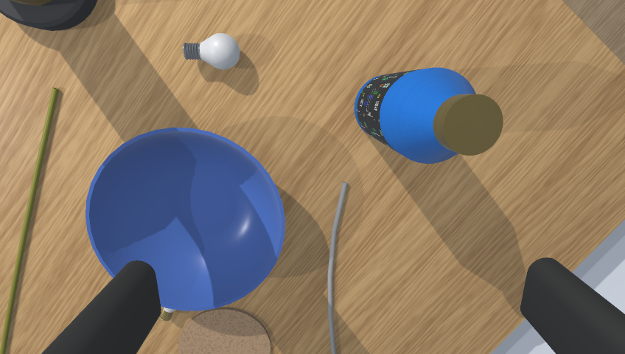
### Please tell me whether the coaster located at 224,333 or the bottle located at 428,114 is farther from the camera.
coaster

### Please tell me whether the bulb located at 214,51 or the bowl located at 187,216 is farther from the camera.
bowl

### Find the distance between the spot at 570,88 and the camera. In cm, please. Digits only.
34.2

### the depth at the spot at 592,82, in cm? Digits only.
34.2

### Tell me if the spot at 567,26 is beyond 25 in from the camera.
No

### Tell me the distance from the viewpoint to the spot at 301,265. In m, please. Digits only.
0.373

